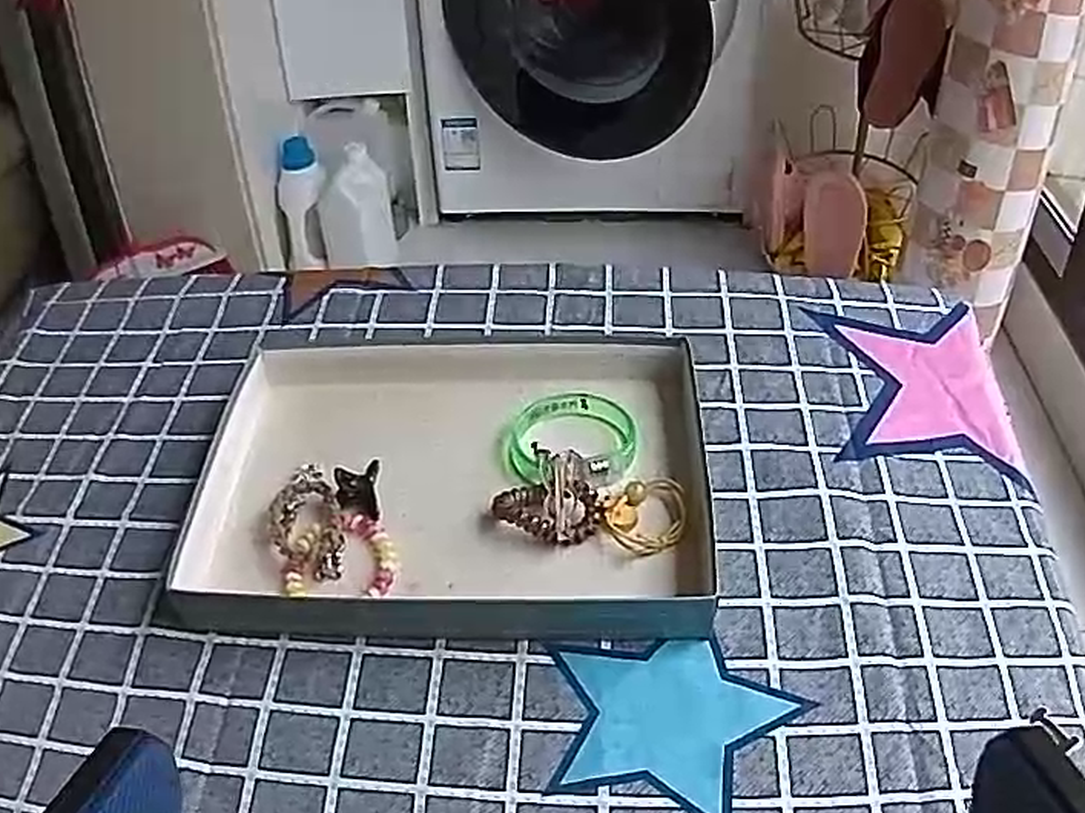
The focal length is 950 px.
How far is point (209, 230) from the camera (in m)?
1.426
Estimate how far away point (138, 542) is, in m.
0.533
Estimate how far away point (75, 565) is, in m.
0.520
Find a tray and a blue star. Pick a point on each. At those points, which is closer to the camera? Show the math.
Tray: pixel (424, 408), depth ≈ 60.6 cm
Blue star: pixel (671, 720), depth ≈ 45.0 cm
Comparison: 45.0 < 60.6
Closer to the camera: blue star
